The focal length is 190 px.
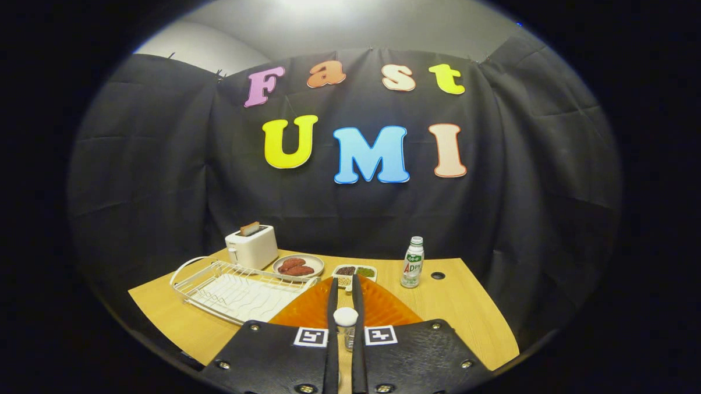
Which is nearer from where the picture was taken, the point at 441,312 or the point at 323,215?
the point at 441,312

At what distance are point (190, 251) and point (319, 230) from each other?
0.795 metres

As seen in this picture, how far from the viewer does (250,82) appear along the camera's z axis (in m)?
0.843

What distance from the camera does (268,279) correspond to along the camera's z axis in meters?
0.568

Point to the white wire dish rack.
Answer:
[234,288]

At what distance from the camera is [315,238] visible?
910 mm

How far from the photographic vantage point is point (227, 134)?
881 mm

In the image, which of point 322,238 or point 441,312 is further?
point 322,238

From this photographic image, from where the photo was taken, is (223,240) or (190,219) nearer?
(190,219)

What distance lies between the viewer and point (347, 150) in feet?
2.802

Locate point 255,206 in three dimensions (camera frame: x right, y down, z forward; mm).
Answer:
(-495, 57, 914)

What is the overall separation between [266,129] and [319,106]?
30.8 cm

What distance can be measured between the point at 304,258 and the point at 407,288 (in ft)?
1.427

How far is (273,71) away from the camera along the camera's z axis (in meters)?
0.836

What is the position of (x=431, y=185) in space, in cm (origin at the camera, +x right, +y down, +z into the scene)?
(37.4, -6.0, 82.3)

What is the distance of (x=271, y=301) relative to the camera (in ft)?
1.430

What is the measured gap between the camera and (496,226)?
0.736 m

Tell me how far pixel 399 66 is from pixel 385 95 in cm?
26.7
